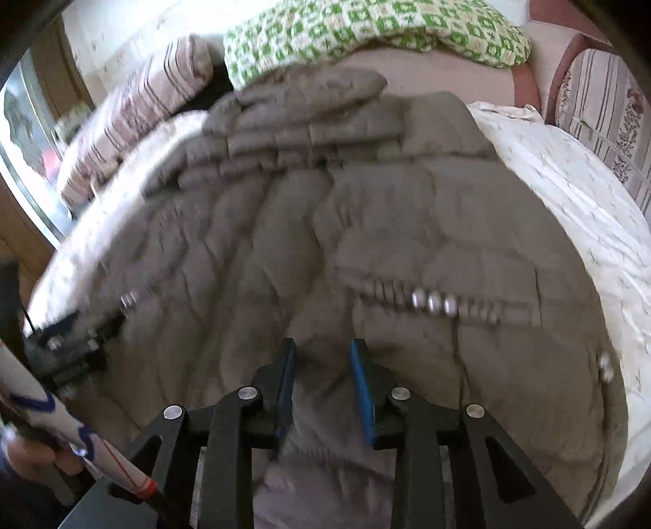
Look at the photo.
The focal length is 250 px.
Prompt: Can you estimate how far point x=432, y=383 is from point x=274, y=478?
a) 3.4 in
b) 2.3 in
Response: a)

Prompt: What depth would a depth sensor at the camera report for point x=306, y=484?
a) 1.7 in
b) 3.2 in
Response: b)

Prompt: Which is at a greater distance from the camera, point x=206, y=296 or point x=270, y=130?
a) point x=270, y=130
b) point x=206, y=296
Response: a)

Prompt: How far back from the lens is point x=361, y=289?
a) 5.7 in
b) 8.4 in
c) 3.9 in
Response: a)

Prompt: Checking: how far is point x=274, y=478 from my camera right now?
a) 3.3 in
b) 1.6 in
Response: a)

